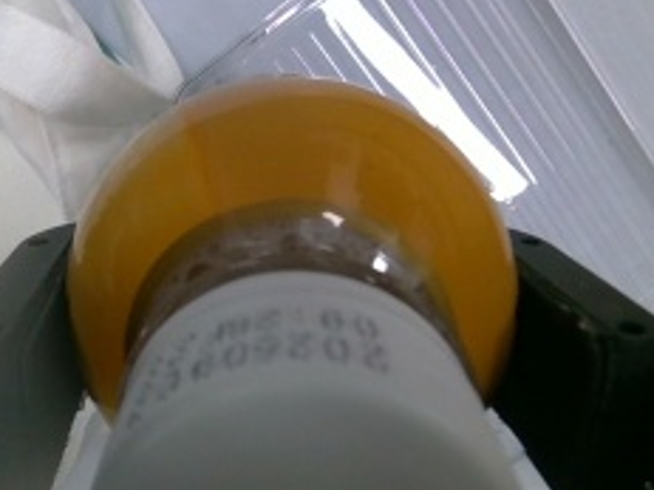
* **camera range to the spot at 208,222:** 76 mm
* **nearest pick (the white cap @ 301,454, the spot at 335,72):** The white cap @ 301,454
* **distance to the spot at 83,38 minus distance to the spot at 114,276:** 141 mm
